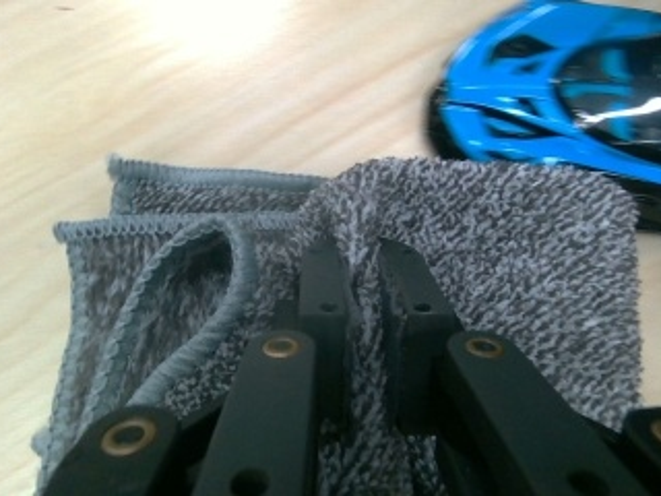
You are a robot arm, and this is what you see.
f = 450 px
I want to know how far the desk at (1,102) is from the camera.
Approximately 0.154 m
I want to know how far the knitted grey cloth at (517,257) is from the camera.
Approximately 0.094 m
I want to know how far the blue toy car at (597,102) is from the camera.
Approximately 0.128 m
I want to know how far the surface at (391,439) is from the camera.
Approximately 0.078 m
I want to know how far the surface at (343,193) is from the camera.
Approximately 0.090 m
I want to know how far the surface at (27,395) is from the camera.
Approximately 0.120 m
